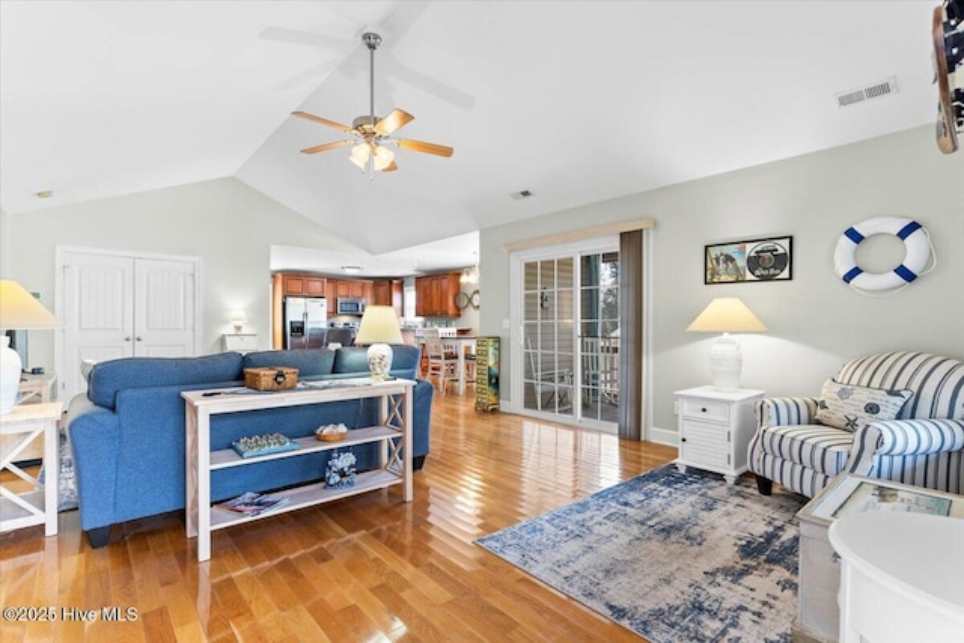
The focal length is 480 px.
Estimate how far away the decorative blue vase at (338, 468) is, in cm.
280.9
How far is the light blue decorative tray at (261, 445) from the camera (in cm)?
256.2
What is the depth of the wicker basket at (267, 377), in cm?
263.5
